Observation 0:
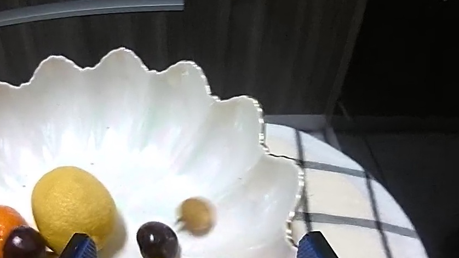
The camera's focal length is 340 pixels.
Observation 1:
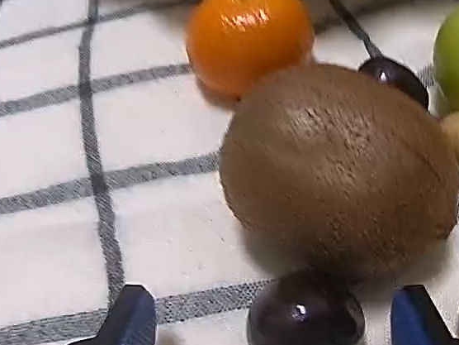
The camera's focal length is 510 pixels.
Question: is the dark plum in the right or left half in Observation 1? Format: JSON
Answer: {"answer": "right"}

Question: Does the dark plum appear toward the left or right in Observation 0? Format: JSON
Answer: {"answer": "left"}

